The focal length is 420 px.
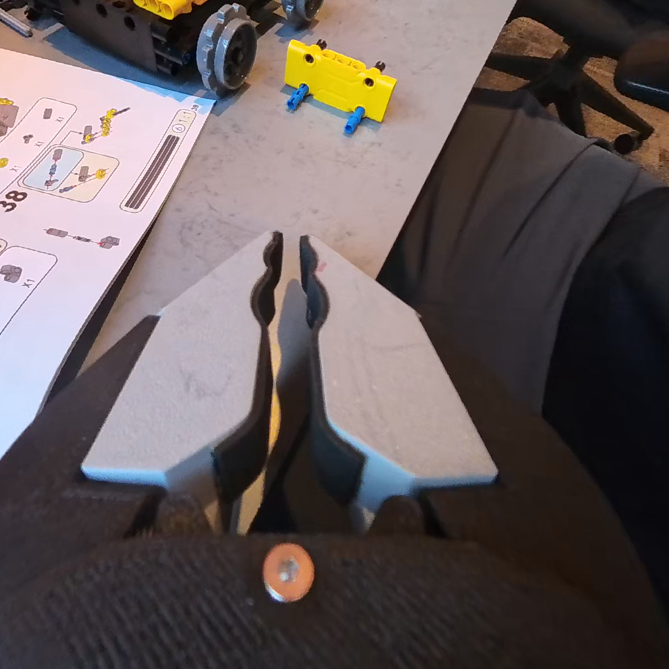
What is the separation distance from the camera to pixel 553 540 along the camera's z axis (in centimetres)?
6.4

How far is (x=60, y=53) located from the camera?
0.614 ft

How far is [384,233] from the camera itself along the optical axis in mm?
183

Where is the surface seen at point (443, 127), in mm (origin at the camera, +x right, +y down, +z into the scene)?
(57, -113, 219)

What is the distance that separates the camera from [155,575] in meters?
0.052

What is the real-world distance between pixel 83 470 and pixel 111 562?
18 mm

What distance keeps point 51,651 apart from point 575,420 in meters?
0.255

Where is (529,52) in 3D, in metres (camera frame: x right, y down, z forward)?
(0.671, -1.000, 1.419)

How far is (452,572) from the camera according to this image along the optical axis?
5.6cm

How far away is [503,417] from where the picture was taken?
79mm

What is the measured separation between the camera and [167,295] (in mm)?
151

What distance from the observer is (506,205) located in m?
0.311

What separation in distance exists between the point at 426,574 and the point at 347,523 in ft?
0.307

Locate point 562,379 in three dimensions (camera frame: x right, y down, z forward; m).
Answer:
(0.127, 0.021, 0.262)

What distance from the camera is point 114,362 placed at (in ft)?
0.265
